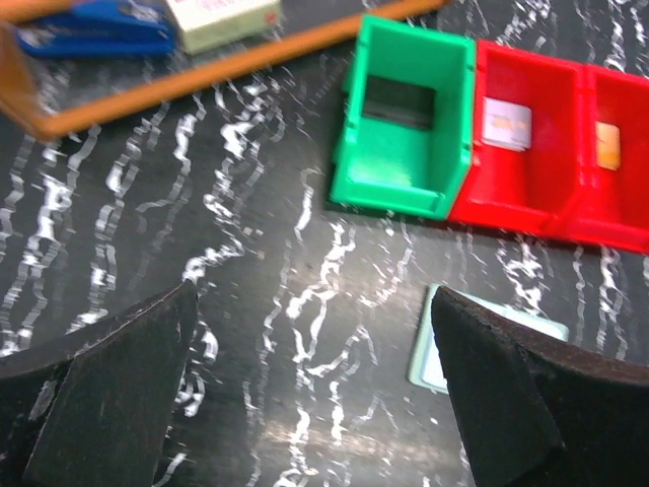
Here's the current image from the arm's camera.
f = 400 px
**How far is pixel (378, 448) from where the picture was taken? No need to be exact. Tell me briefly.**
38 cm.

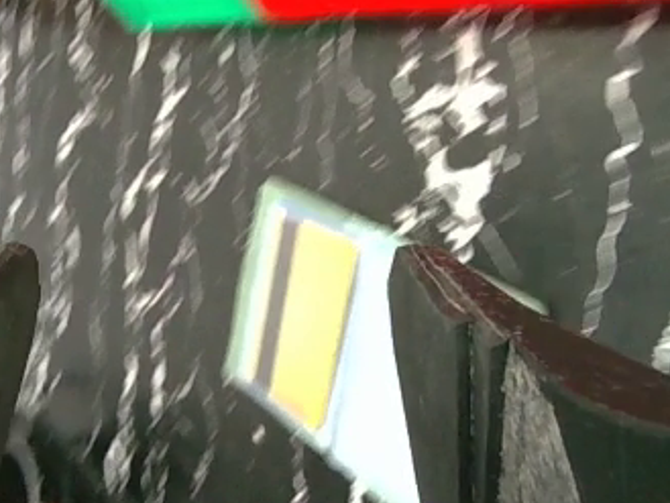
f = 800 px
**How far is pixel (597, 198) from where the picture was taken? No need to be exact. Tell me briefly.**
27 cm.

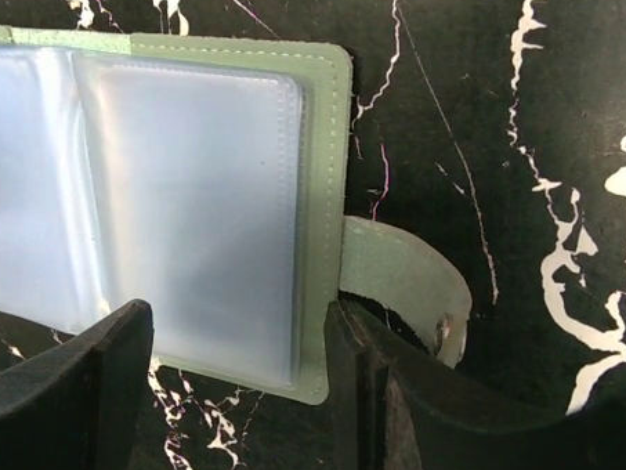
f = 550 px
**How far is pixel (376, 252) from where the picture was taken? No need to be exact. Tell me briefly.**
14 cm.

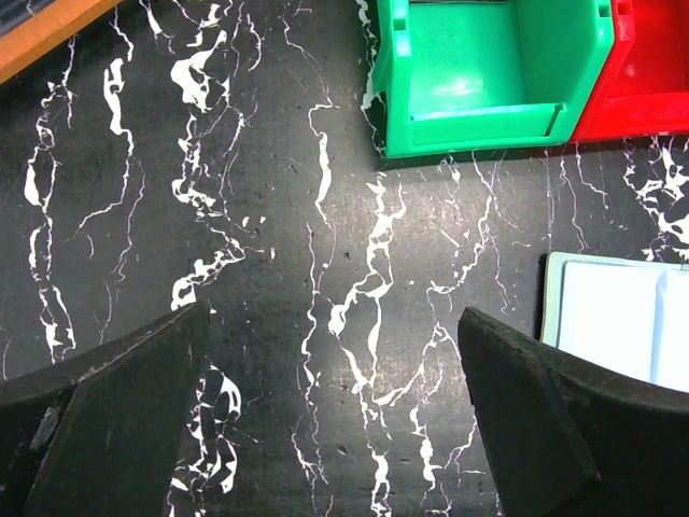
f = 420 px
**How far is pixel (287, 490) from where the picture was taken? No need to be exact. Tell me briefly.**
29 cm.

